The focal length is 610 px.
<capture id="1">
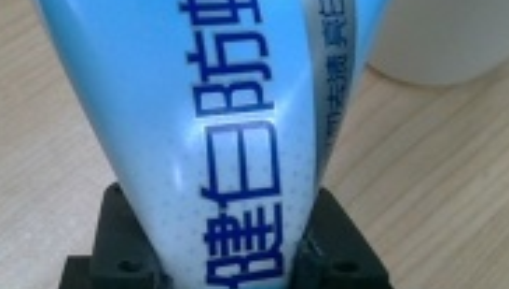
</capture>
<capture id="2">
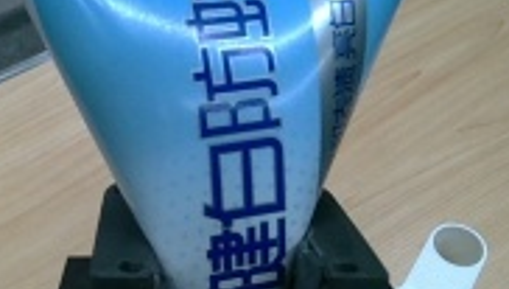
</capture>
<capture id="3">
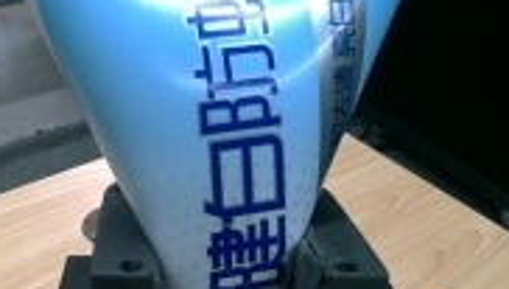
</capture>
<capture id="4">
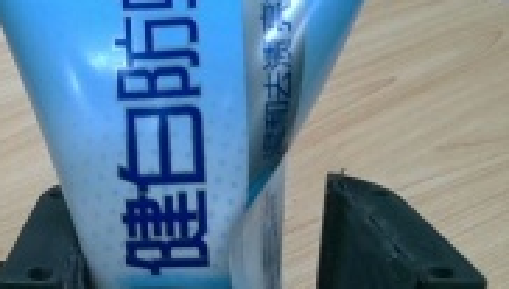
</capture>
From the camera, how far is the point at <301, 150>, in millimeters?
I'd say 327 mm.
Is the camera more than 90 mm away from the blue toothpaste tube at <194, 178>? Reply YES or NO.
NO
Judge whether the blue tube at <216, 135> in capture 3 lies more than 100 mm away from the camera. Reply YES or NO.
NO
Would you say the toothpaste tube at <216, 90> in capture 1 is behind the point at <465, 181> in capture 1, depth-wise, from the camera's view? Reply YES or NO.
NO
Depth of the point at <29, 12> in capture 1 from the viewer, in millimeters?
Roughly 220 mm from the viewpoint.
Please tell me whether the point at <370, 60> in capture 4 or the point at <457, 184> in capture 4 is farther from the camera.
The point at <370, 60> in capture 4 is farther.
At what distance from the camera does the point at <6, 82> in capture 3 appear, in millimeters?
I'd estimate 1894 mm.
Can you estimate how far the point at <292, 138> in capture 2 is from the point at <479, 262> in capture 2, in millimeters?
Somewhere around 196 mm.
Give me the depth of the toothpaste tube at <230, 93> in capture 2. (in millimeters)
Roughly 79 mm.
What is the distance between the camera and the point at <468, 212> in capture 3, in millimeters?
I'd say 513 mm.
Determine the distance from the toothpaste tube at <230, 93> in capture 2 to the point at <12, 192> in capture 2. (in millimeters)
Around 348 mm, point to point.
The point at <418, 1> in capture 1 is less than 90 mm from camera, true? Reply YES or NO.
NO
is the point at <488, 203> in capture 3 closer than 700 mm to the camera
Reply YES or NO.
NO
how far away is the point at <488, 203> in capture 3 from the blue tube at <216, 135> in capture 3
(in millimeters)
It comes to 1471 mm.
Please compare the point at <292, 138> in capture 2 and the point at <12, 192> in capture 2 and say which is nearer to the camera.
Pretty sure it's the point at <292, 138> in capture 2.
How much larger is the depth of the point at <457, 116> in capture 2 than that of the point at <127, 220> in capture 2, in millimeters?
364 mm farther.
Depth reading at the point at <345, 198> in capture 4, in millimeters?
Depth: 96 mm.
